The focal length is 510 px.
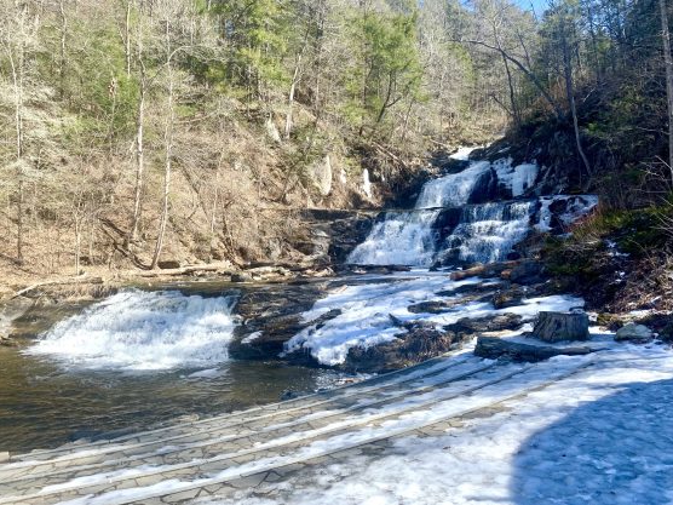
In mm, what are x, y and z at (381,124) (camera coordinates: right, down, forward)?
(3231, -9122, 36597)

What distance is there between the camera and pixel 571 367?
6153mm

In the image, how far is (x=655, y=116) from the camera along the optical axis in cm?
1808

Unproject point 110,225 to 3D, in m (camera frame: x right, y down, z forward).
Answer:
(-9.37, -1.10, 21.46)

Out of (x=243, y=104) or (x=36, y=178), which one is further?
(x=243, y=104)

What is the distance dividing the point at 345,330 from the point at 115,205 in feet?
49.1

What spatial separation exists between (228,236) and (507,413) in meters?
20.1

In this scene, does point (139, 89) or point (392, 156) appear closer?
point (139, 89)

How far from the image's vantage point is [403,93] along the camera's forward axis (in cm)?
3546

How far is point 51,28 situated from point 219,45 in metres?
8.69

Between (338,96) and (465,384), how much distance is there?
32.0m

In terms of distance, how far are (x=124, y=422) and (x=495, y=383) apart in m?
5.34

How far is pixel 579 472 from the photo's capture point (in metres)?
3.39

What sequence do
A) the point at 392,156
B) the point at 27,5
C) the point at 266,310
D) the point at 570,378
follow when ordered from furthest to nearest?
the point at 392,156 → the point at 27,5 → the point at 266,310 → the point at 570,378

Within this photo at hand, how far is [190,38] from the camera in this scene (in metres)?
26.3

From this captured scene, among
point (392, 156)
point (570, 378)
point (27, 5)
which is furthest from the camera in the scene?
point (392, 156)

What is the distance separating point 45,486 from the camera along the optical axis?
3835mm

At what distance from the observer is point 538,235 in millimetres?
17685

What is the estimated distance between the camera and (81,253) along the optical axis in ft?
65.8

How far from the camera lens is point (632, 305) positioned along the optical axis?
8.69m

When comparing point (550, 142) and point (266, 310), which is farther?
point (550, 142)

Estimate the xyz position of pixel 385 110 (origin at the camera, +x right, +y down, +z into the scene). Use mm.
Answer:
(3495, -10087, 36657)

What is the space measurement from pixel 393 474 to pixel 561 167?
24.1 meters
